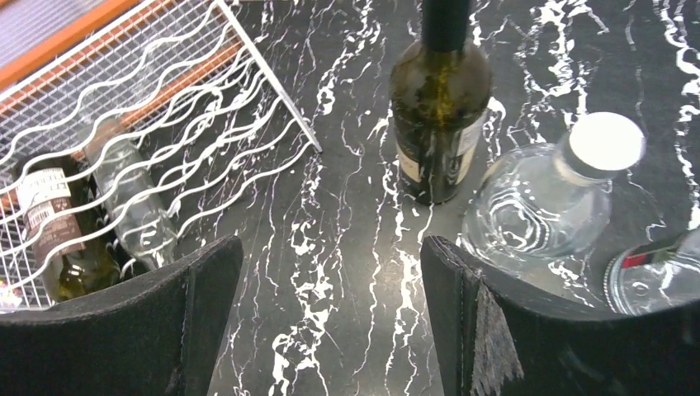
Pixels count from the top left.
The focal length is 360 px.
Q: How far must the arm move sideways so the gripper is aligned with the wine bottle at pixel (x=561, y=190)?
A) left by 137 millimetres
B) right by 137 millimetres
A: B)
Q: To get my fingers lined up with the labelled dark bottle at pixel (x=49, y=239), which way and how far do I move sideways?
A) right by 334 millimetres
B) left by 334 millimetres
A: B)
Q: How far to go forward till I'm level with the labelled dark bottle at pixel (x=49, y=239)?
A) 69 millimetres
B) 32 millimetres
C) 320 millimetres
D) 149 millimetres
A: D)
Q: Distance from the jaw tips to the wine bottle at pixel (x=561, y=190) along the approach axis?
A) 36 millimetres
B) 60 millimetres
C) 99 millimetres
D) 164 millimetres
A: B)
